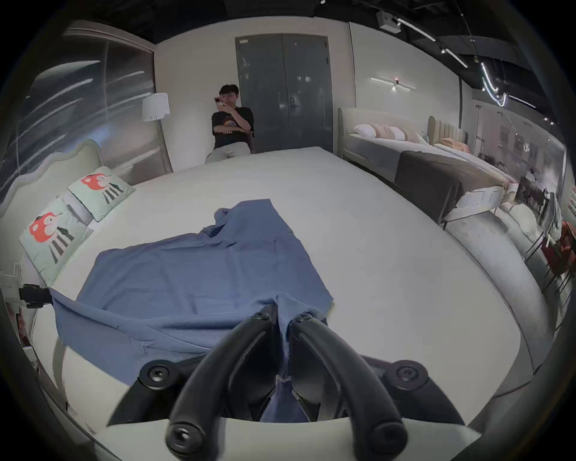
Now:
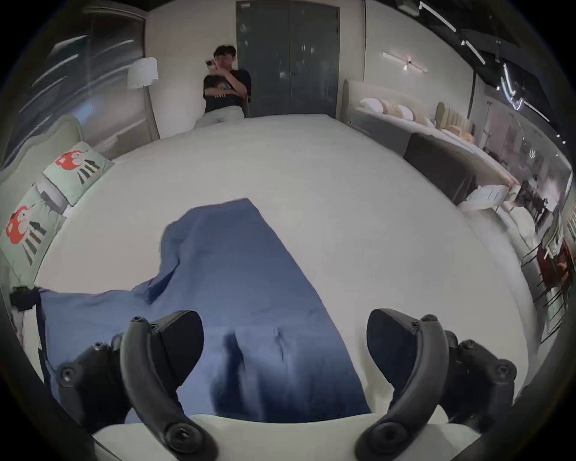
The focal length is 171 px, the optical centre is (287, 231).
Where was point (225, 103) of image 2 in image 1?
[232, 139]
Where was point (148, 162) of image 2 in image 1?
[173, 190]
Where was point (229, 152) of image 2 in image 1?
[241, 184]
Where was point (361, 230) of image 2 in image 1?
[329, 229]
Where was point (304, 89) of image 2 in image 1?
[302, 121]
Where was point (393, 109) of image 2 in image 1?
[385, 131]
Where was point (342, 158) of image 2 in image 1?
[325, 184]
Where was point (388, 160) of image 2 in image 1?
[364, 181]
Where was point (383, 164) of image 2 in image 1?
[358, 185]
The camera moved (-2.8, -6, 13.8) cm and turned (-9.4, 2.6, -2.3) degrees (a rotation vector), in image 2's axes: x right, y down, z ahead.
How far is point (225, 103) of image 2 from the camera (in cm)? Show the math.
In image 1: (232, 139)
Lens distortion: too large to triangulate
Depth by eye ~ 110.2 cm
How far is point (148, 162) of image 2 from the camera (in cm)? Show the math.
In image 1: (173, 190)
Lens distortion: too large to triangulate
Depth by eye ~ 50.5 cm
